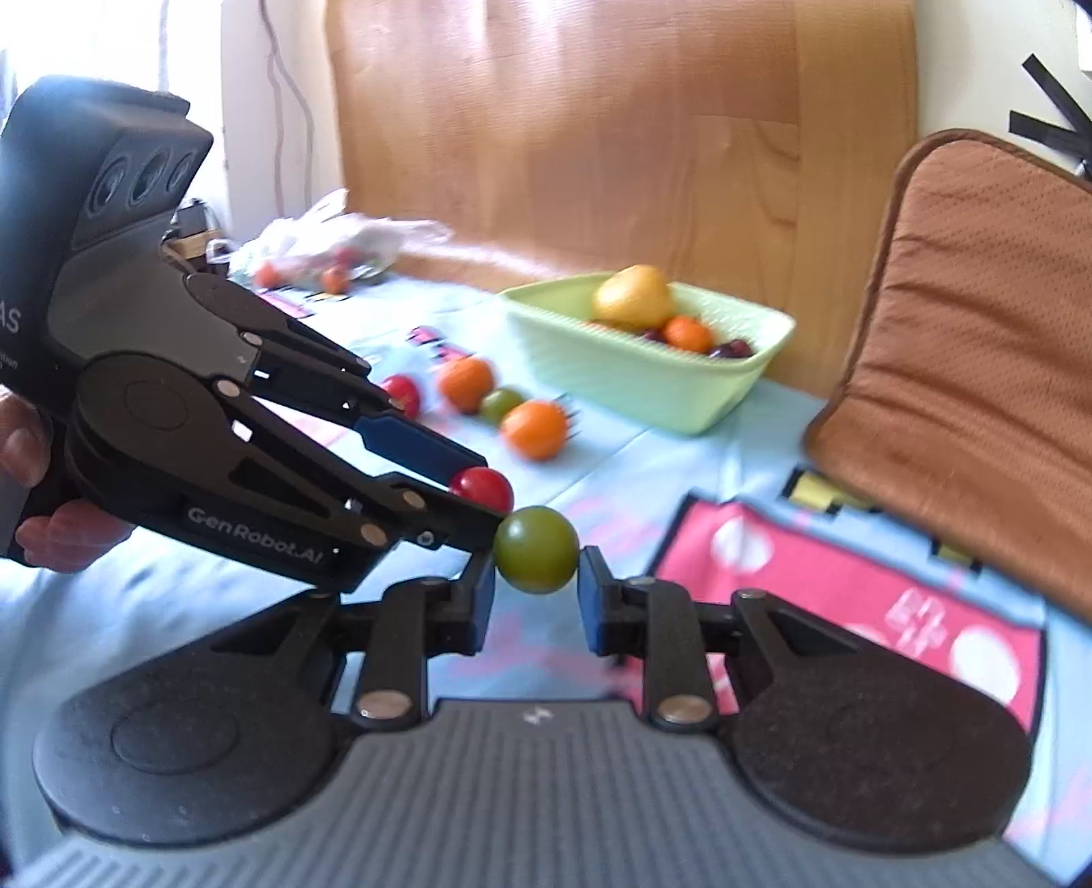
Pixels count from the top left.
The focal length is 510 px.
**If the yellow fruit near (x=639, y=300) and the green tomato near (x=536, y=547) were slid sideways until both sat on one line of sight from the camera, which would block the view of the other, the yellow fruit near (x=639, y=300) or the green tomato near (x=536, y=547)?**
the green tomato

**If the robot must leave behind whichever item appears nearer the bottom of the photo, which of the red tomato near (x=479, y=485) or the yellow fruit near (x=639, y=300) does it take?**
the yellow fruit

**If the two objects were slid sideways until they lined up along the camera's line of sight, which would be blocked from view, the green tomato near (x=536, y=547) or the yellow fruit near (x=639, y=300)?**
the yellow fruit

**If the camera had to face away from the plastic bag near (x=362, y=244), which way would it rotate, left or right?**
right

